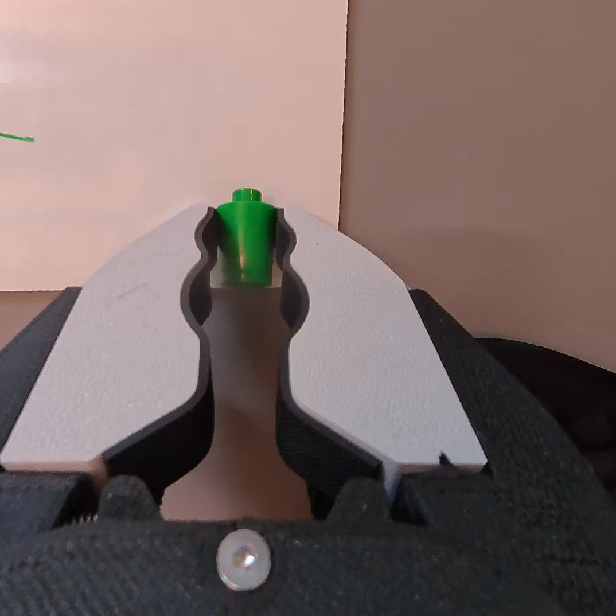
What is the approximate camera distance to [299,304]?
98mm

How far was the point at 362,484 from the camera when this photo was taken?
2.58 inches

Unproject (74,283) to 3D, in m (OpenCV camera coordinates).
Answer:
(-0.074, -0.008, 0.138)

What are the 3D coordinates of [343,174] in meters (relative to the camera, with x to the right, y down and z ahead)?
(0.011, -0.045, 0.151)

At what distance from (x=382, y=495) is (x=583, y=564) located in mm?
23

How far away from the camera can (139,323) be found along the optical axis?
0.084m

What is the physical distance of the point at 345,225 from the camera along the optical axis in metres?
0.156

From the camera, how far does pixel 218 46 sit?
0.424 feet

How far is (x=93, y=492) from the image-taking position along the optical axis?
0.064 metres

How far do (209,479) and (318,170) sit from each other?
4.47 inches

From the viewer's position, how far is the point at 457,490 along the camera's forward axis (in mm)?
68

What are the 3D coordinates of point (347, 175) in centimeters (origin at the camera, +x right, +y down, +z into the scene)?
(1.3, -4.5, 15.2)

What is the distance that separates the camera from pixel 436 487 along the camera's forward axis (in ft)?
0.222

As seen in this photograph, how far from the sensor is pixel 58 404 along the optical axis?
0.227 ft
